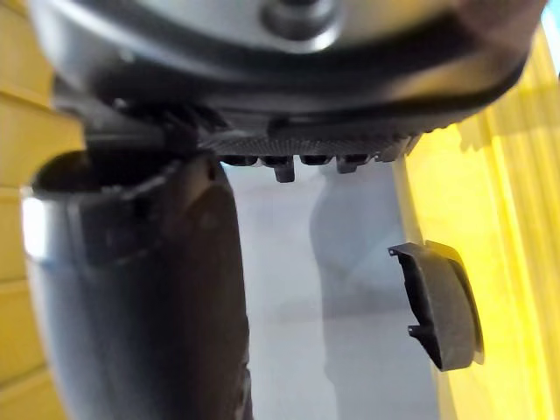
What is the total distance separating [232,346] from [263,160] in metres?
0.06

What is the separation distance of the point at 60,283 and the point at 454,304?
285mm

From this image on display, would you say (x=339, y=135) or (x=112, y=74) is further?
(x=339, y=135)

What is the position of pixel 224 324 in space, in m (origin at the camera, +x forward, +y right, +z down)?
(0.061, -0.015, 0.025)

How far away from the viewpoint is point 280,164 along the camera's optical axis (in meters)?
0.11

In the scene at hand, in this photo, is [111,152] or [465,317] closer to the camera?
[111,152]

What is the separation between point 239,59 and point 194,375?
57mm

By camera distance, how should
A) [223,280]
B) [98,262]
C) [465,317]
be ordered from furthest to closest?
[465,317], [223,280], [98,262]

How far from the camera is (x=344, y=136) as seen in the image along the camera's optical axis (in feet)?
0.22

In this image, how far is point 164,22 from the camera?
0.138 ft

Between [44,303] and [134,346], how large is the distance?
0.048ft

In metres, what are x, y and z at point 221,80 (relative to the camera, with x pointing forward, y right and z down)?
(0.048, -0.012, -0.025)

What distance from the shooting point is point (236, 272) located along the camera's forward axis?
2.80 inches

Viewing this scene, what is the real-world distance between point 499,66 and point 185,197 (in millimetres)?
67

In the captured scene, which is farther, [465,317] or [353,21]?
[465,317]

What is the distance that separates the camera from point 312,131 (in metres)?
0.06

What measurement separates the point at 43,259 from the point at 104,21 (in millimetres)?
38

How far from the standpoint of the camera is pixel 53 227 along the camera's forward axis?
0.118ft

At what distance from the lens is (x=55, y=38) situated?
0.139 ft

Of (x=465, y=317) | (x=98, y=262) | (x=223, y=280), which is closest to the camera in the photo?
(x=98, y=262)

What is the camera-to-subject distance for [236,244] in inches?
2.79

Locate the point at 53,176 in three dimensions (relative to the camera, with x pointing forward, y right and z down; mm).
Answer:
(41, -37, -6)

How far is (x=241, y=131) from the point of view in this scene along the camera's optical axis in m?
0.06
